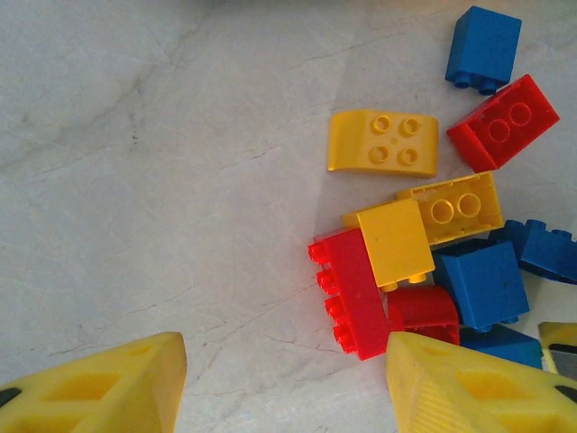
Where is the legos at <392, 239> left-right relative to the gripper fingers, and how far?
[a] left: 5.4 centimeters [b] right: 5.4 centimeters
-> b
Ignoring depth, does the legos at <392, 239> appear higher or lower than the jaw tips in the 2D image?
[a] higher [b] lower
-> a
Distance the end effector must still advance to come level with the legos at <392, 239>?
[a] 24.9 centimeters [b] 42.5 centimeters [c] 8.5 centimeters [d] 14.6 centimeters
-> c
